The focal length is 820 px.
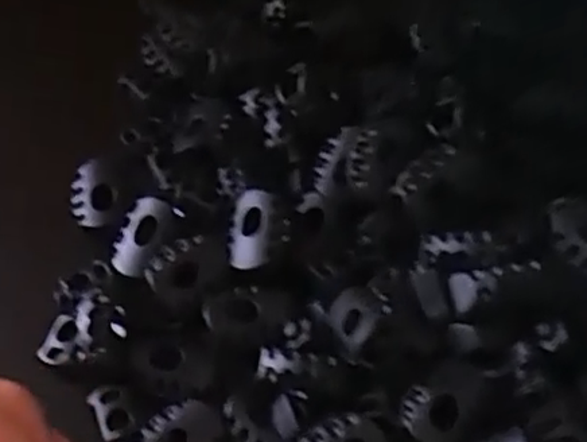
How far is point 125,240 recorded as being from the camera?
21.1 centimetres

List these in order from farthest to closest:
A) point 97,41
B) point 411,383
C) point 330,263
point 97,41 > point 330,263 > point 411,383

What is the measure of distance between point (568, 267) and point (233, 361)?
8.0cm

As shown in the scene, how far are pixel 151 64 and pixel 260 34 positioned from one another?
0.036m

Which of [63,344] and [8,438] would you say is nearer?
[8,438]

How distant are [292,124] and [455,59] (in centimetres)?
4.6

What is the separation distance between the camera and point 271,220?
0.663 ft

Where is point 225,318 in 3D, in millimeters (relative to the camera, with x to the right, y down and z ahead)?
(-17, 24, 198)

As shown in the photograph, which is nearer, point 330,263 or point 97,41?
point 330,263

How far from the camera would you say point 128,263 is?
0.686 ft

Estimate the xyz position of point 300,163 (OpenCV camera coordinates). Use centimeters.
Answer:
(0.2, -1.5, 21.6)

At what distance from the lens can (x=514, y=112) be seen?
21.3cm

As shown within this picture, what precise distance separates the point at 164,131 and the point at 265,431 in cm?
9.1

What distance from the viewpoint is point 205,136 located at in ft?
0.723

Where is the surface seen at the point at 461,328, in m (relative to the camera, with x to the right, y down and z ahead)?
(0.037, 0.024, 0.185)

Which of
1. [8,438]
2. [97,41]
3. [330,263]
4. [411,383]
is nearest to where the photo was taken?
[8,438]

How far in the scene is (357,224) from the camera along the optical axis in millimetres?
206

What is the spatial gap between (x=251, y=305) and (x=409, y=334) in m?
0.039

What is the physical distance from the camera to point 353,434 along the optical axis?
183 mm

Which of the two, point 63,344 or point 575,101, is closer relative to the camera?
point 63,344

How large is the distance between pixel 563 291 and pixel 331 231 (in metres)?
0.057

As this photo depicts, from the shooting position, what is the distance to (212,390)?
195 mm

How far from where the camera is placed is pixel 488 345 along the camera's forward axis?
0.186m
